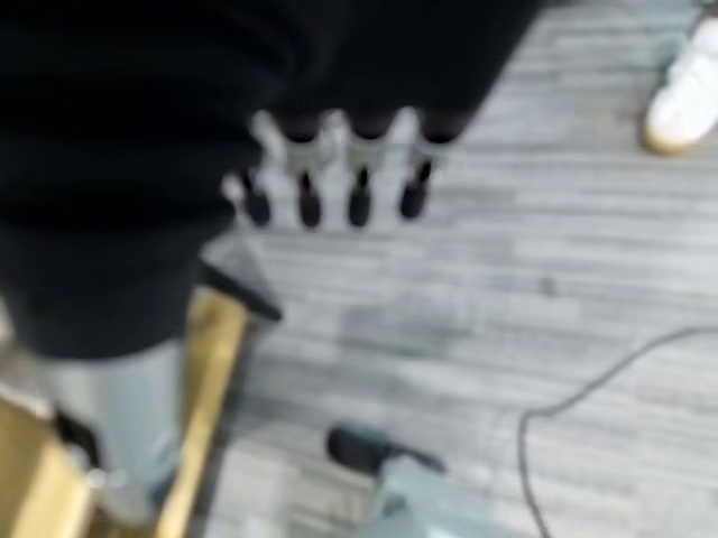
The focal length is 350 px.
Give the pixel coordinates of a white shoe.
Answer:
(684, 94)

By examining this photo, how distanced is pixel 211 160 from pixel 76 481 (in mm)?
450

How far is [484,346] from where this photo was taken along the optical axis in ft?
1.978

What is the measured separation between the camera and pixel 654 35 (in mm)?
696

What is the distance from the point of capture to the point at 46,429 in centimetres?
38.9

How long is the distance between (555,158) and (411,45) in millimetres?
739

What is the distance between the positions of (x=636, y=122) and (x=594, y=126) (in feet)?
0.226

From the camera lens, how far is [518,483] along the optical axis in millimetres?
529

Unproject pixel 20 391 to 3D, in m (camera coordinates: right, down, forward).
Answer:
(-0.318, 0.105, 0.349)

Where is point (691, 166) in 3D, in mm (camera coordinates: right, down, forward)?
(596, -204, 598)

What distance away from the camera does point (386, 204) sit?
0.742 meters

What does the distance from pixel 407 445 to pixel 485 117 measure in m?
0.667

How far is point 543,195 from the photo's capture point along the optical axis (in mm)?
656

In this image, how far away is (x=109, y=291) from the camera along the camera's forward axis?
7.9cm

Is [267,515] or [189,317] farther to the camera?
[267,515]

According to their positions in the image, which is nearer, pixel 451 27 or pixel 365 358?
pixel 451 27

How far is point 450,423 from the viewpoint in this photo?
0.578 m

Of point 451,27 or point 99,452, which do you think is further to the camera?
point 99,452
